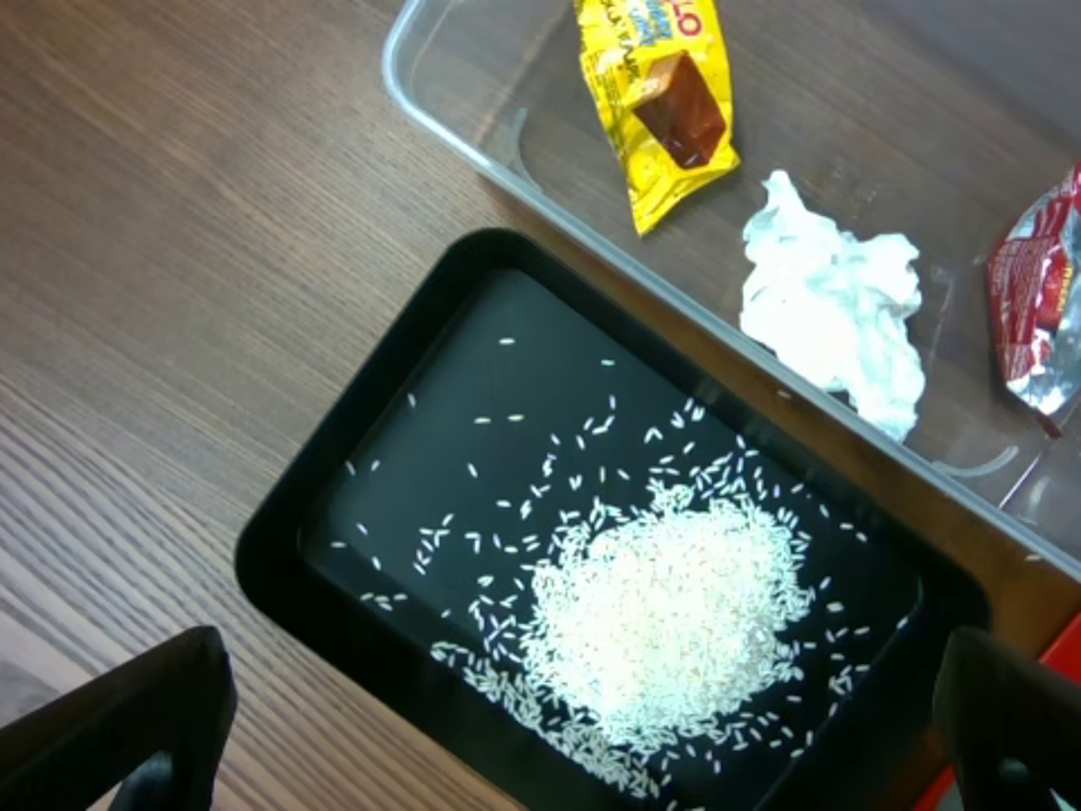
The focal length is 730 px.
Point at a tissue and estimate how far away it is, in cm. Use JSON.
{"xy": [832, 284], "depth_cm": 29.6}
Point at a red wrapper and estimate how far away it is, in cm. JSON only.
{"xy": [1068, 260], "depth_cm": 27.8}
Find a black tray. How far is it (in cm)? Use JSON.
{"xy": [377, 480], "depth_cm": 33.4}
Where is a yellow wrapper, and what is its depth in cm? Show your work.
Position in the image: (638, 32)
Opposite edges: (601, 119), (731, 93)
Size in pixels = √((731 − 601)² + (119 − 93)²) = 133 px
Actual size ≈ 5.3 cm
Depth = focal length × actual size ÷ size in pixels = 730 × 5.3 ÷ 133 = 29.1 cm
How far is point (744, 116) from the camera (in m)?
0.327
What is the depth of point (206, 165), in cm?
33.2
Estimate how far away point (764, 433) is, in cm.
32.8
